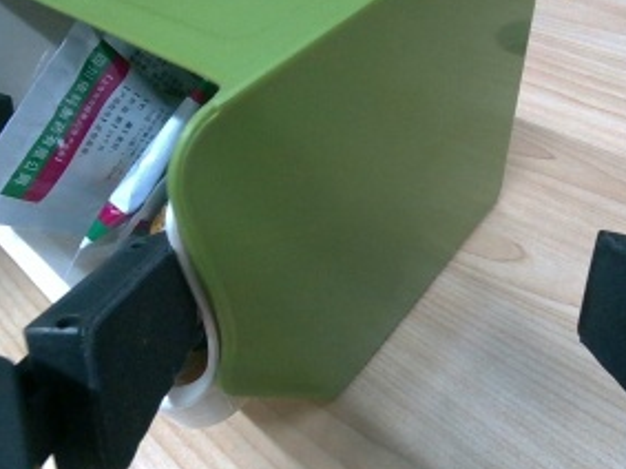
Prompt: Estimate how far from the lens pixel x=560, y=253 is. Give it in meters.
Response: approx. 0.195 m

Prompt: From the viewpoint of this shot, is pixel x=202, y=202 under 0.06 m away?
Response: no

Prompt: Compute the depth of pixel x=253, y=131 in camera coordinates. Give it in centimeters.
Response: approx. 8.1 cm

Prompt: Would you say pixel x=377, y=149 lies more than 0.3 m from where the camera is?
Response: no

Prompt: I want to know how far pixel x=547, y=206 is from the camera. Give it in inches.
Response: approx. 8.4 in

